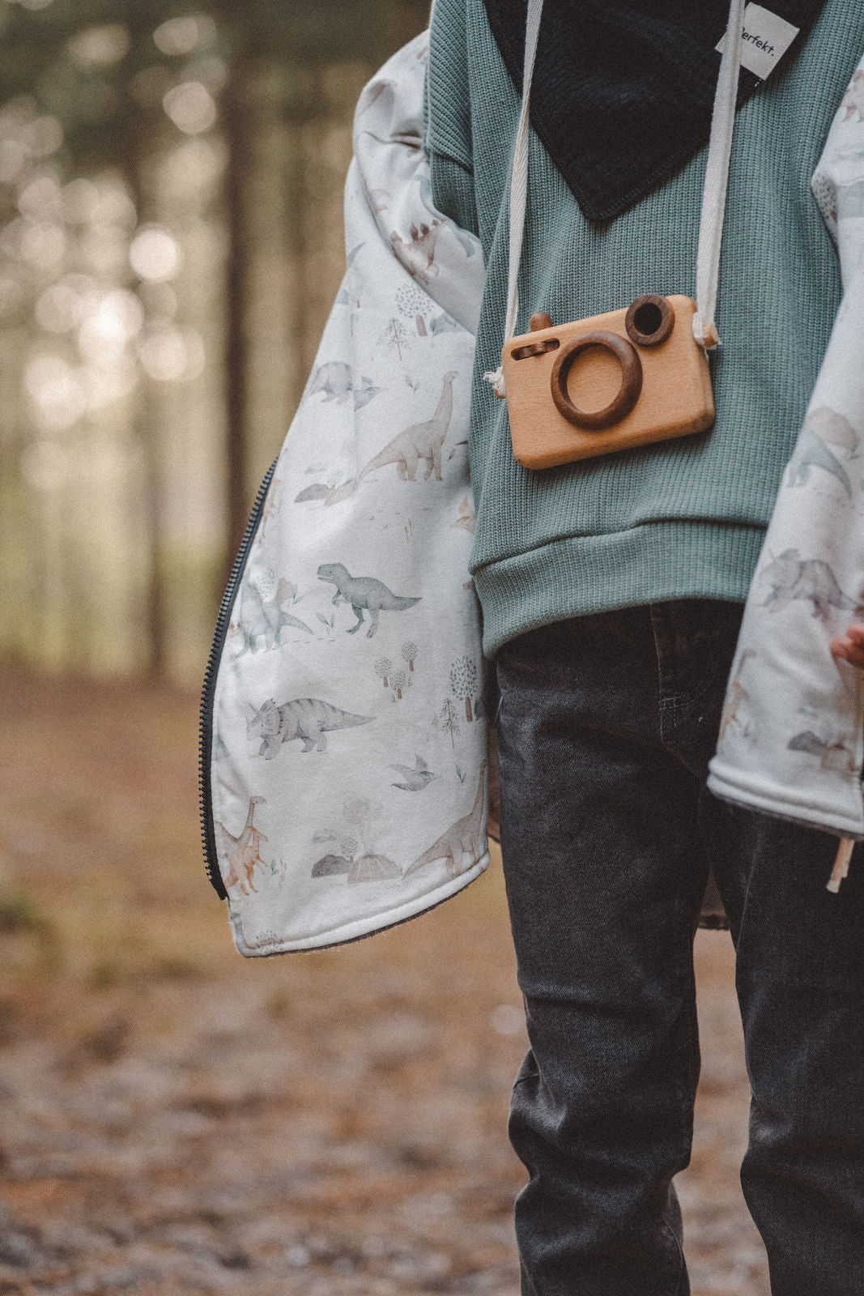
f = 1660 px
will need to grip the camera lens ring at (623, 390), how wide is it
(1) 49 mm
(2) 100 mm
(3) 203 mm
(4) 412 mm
(1)
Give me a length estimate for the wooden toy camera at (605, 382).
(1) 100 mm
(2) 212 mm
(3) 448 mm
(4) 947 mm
(1)
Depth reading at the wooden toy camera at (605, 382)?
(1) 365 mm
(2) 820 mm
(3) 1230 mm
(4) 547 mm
(2)
